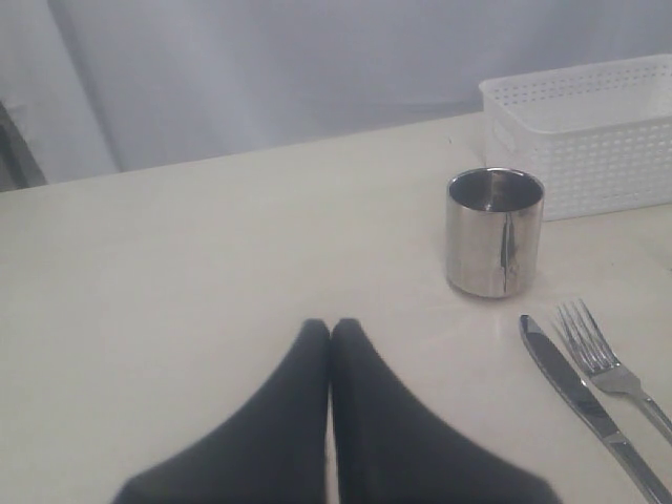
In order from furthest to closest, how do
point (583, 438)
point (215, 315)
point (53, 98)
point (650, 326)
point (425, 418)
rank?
1. point (53, 98)
2. point (215, 315)
3. point (650, 326)
4. point (583, 438)
5. point (425, 418)

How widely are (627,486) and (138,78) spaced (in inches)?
27.08

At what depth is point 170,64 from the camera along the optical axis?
2.286 feet

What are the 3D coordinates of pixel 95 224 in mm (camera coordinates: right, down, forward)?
(-269, -5, 586)

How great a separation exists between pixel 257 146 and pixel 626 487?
0.63 meters

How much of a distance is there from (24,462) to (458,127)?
58.2 cm

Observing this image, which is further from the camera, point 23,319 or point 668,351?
point 23,319

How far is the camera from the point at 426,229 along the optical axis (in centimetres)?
49.1

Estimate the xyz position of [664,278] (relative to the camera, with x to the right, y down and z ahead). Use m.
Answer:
(0.249, 0.038, 0.393)

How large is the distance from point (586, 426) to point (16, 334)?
43.6 cm

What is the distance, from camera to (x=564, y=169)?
0.43 meters

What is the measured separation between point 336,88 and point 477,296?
43.8cm

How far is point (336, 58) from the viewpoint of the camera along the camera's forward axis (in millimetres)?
719

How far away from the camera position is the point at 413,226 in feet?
1.64

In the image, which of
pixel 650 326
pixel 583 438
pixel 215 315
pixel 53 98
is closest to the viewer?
pixel 583 438

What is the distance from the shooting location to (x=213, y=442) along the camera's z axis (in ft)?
0.21

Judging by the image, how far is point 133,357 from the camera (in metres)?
0.40

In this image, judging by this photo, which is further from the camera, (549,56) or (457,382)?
(549,56)

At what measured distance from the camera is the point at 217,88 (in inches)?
28.41

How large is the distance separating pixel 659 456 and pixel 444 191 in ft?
1.04

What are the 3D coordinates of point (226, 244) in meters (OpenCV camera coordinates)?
(-0.107, 0.015, 0.515)

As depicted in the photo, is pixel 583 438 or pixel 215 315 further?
pixel 215 315

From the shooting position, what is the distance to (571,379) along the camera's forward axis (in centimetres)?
32.5
